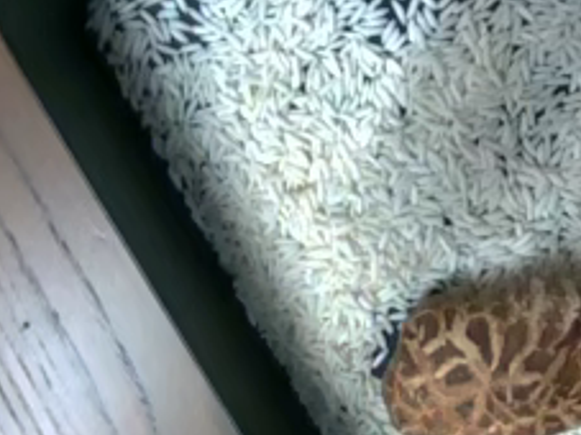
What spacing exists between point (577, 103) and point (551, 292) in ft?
0.16

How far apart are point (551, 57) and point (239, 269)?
99 millimetres

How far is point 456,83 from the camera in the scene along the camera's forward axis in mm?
221

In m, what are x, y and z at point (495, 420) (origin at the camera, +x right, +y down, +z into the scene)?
(0.052, 0.052, 0.207)

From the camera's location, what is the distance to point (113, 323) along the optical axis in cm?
23.7

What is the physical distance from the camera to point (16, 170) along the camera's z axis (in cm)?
23.4

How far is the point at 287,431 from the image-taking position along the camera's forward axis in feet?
0.76

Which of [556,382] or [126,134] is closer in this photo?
[556,382]

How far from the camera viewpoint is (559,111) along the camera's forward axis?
0.722 ft

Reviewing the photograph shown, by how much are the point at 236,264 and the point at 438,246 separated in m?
0.06

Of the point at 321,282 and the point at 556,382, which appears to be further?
the point at 321,282

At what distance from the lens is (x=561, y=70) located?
0.22m

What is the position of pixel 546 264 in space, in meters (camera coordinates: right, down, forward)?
(0.069, 0.013, 0.224)

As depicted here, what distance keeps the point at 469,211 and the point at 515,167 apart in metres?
0.02

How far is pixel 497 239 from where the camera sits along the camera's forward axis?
22.4cm

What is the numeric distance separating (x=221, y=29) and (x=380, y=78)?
44 mm

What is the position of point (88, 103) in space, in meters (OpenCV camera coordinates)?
(-0.054, -0.030, 0.225)

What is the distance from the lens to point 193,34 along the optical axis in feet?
0.74

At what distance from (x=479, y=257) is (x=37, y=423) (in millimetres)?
137

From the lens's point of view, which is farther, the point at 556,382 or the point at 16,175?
the point at 16,175

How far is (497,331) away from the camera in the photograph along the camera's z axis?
207 millimetres
